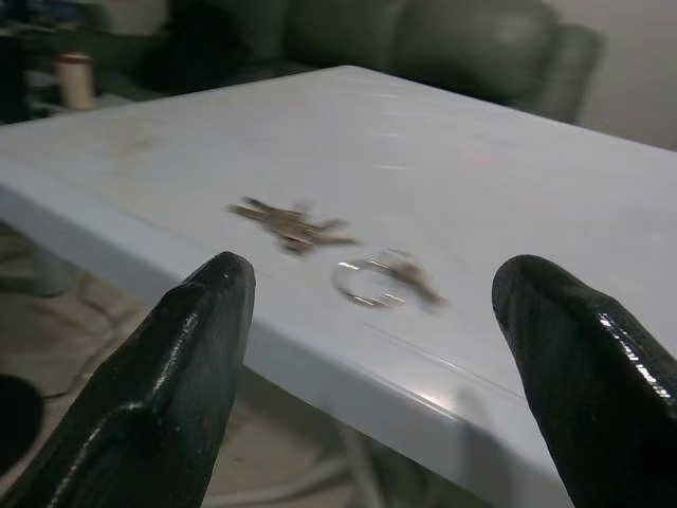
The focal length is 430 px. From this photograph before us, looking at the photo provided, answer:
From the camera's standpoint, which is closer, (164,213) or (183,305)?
(183,305)

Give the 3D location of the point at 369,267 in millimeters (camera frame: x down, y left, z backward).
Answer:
(13, -20, -273)

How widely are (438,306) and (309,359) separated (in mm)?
85

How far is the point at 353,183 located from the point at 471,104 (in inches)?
22.58

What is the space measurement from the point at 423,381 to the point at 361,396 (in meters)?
0.030

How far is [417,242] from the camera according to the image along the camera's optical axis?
30.6 centimetres

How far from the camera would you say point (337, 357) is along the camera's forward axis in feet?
0.672

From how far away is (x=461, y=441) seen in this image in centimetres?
17.8

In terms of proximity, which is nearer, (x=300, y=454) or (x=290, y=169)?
(x=290, y=169)

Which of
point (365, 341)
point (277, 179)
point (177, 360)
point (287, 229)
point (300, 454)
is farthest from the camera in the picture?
point (300, 454)

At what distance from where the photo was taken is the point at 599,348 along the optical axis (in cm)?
6.6

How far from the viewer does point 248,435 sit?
922mm

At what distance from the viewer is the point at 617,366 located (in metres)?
0.063

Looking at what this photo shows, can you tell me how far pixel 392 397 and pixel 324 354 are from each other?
0.125 ft

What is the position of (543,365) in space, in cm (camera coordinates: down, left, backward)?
(2.3, -3.9, -8.1)

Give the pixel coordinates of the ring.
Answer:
[366,282]

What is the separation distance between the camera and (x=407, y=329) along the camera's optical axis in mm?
229

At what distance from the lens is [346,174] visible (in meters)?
0.404
